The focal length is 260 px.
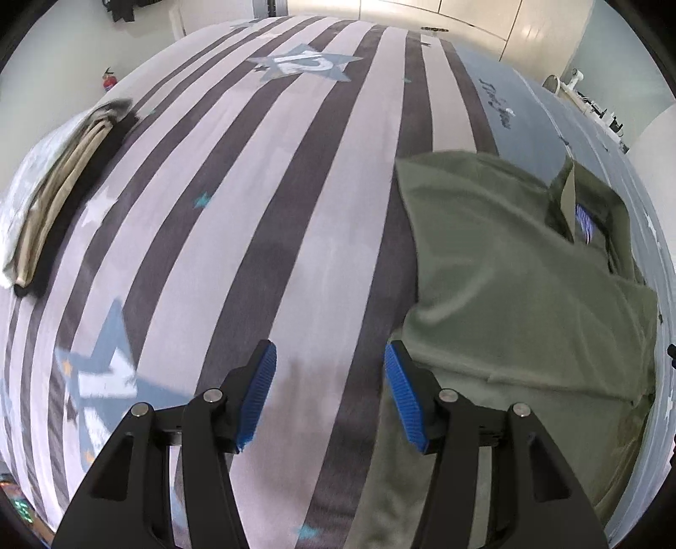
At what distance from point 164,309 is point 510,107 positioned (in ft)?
1.933

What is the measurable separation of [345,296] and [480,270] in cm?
11.4

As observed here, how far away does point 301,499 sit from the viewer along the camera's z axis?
130 mm

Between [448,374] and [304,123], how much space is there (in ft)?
0.900

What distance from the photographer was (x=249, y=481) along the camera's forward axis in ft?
0.432

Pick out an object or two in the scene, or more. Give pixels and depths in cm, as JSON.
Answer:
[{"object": "olive green collared shirt", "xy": [519, 296], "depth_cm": 18.6}]

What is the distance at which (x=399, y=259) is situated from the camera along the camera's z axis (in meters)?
0.192

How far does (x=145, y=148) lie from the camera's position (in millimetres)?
223

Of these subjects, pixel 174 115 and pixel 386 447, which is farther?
pixel 174 115

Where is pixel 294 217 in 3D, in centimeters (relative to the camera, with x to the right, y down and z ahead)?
(-3.3, -5.3, 19.8)

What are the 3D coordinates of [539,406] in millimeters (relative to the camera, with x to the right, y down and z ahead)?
(178, 107, 156)

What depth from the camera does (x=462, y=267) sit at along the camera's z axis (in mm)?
191

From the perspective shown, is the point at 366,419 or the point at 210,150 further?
the point at 210,150

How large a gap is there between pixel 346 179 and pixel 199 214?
0.433 ft

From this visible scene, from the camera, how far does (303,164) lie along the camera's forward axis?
21.8cm

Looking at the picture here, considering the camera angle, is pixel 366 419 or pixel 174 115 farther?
pixel 174 115

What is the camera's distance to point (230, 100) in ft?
0.831

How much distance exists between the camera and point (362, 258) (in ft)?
0.626
